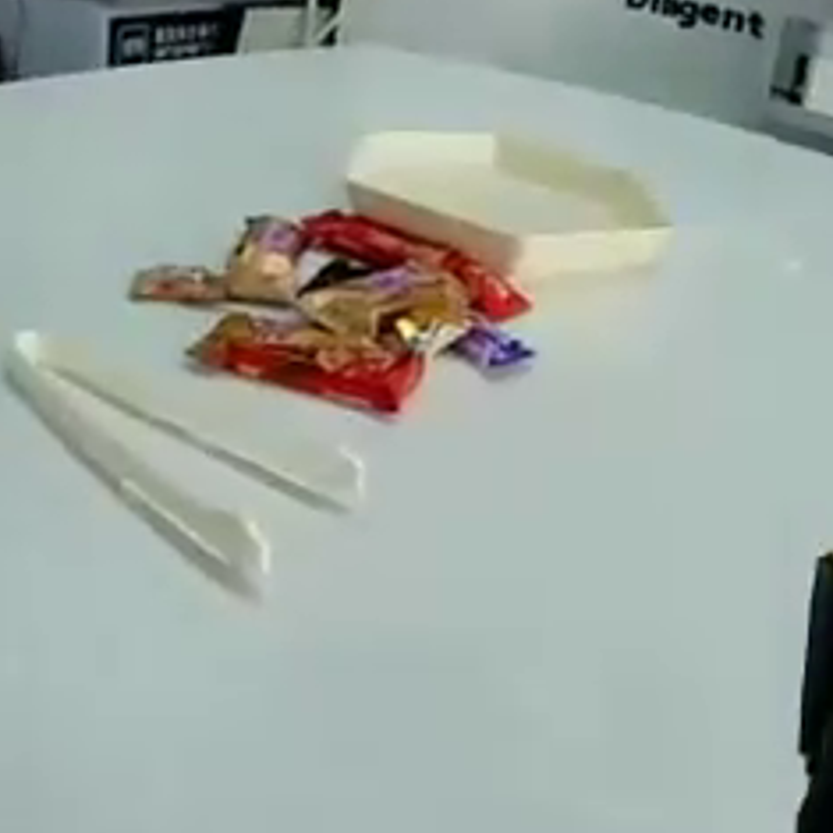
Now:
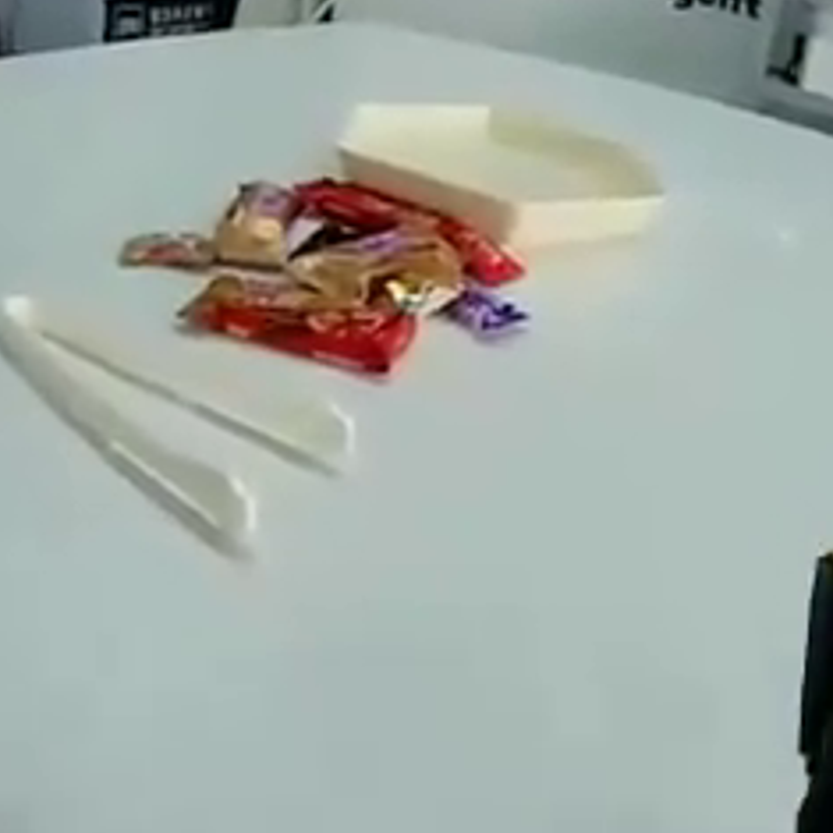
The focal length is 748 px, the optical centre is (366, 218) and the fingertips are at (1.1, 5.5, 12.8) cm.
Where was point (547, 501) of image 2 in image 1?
[555, 536]
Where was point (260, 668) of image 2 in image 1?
[273, 704]
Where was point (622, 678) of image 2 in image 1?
[625, 705]
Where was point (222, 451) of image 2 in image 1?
[234, 492]
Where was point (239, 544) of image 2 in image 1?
[250, 583]
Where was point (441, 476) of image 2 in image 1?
[451, 514]
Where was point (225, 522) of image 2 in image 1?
[236, 562]
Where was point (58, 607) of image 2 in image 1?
[71, 646]
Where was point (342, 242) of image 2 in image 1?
[350, 279]
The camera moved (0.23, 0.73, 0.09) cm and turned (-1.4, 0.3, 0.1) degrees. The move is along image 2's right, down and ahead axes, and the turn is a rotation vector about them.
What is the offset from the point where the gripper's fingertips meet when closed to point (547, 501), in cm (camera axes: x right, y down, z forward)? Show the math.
In image 1: (555, 536)
Lens distortion: too large to triangulate
Depth ≈ 21.2 cm
Right of the camera ≈ 5.5 cm
Down from the camera ≈ 8.6 cm
Offset = (right, down, depth) - fingertips = (5.5, 8.6, 21.2) - (1.1, 5.5, 12.8) = (4.4, 3.1, 8.4) cm
Between the fingers? no
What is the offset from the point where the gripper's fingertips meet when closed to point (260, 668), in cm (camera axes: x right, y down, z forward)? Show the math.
In image 1: (273, 704)
Lens distortion: too large to triangulate
Depth ≈ 14.6 cm
Right of the camera ≈ -2.4 cm
Down from the camera ≈ 10.2 cm
Offset = (right, down, depth) - fingertips = (-2.4, 10.2, 14.6) - (1.1, 5.5, 12.8) = (-3.5, 4.7, 1.8) cm
Between the fingers? no
